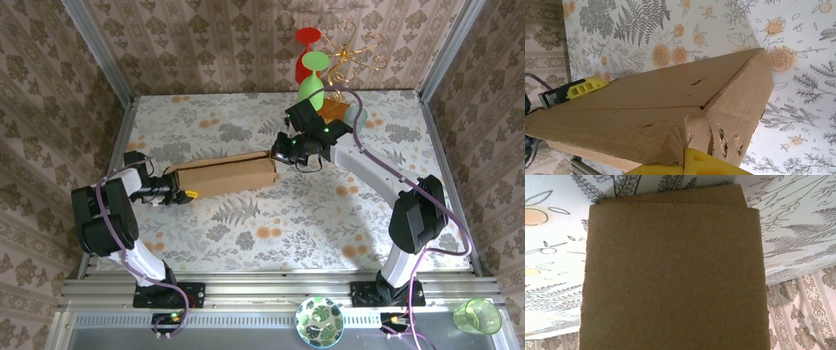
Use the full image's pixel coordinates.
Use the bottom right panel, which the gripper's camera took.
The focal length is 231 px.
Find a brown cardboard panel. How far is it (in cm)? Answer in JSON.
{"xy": [672, 310], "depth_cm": 6.4}
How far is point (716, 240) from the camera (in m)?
0.07
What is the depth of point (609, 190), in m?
0.07
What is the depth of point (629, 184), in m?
0.07
